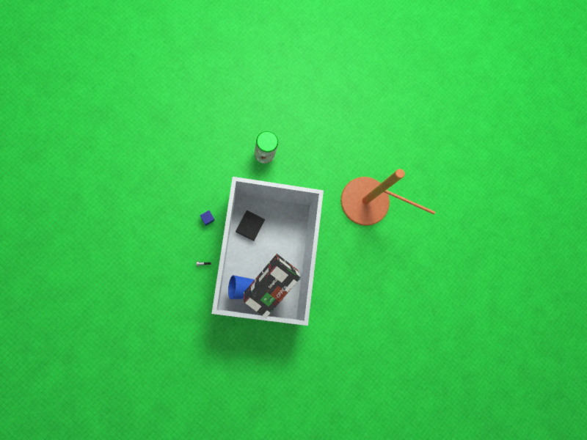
Q: How far off is the can @ (x=265, y=147) from whoever took this picture?
A: ~1.44 m
Q: Depth reading at the box @ (x=271, y=286)?
A: ~1.29 m
Q: How far from the block @ (x=207, y=218) is the can @ (x=265, y=147)?
A: ~0.28 m
